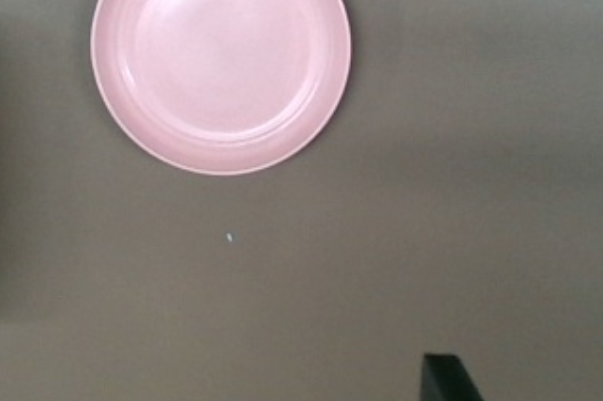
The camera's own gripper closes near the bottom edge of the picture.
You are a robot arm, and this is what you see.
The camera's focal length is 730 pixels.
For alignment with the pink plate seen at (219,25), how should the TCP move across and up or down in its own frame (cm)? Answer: 1.6 cm left, then 9.8 cm up.
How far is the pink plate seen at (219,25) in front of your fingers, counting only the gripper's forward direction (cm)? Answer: About 41.6 cm.
